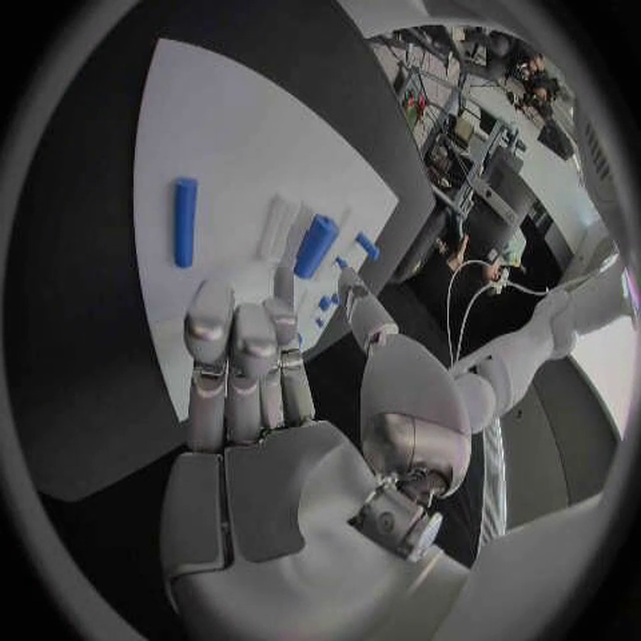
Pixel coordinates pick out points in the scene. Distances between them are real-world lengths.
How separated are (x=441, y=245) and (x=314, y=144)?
1884 mm

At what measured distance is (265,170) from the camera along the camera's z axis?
0.388ft

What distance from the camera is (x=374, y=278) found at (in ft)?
1.790

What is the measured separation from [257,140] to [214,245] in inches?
2.95

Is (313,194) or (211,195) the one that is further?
(313,194)

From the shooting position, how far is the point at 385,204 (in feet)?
0.890

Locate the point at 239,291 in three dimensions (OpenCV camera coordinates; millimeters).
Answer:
(-84, -24, 186)

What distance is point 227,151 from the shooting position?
91 mm

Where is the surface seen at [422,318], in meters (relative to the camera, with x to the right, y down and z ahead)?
(1.310, -0.004, 1.967)

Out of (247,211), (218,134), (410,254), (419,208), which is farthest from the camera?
(410,254)

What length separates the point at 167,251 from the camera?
10.3cm

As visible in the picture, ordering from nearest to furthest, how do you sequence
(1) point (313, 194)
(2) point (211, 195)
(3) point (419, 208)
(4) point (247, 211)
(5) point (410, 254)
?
(2) point (211, 195) < (4) point (247, 211) < (1) point (313, 194) < (3) point (419, 208) < (5) point (410, 254)

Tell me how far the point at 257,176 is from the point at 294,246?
3.04 inches

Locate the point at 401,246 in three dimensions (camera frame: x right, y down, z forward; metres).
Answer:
(0.282, -0.192, 0.532)

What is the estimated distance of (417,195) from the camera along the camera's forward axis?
0.346 meters

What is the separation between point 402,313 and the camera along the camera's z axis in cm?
188.7

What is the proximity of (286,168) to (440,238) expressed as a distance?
6.346 feet

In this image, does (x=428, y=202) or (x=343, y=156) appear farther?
(x=428, y=202)

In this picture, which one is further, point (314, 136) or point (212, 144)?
point (314, 136)

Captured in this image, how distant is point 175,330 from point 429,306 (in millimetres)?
2728

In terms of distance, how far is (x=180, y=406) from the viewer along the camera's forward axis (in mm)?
232

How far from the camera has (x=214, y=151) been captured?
3.34 inches

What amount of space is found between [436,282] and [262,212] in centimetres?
270.9
